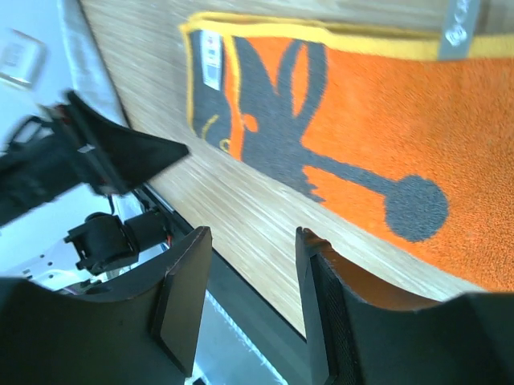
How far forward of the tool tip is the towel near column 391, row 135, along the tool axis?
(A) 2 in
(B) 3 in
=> B
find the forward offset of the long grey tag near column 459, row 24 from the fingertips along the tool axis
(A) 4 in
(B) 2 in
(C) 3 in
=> C
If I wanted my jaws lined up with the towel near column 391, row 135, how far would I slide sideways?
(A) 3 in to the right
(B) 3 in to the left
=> A
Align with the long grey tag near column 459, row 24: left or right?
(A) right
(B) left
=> A
